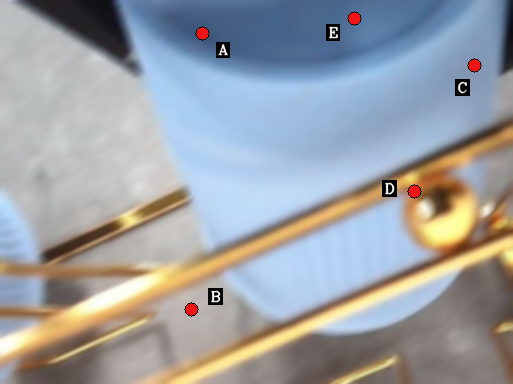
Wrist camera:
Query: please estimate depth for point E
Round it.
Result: 8 cm
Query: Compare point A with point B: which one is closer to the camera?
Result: point A
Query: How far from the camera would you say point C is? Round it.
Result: 9 cm
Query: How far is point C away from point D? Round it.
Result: 2 cm
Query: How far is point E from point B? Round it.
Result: 21 cm
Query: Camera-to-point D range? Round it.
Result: 9 cm
